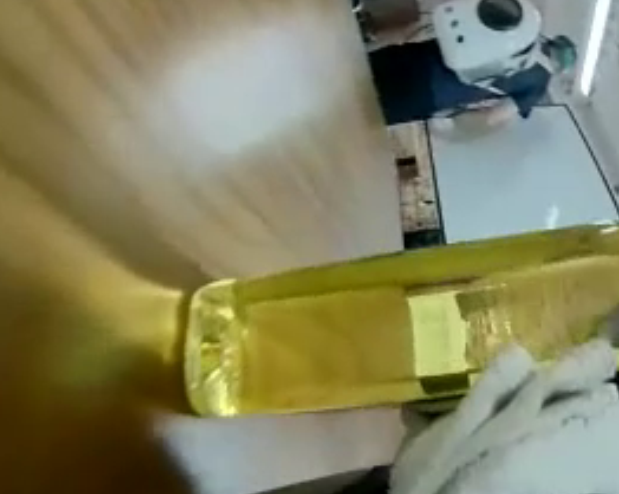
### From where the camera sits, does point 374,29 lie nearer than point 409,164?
No.

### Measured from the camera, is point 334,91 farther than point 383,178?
No.

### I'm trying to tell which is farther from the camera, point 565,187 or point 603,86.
Point 603,86.

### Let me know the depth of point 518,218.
1.46 m.

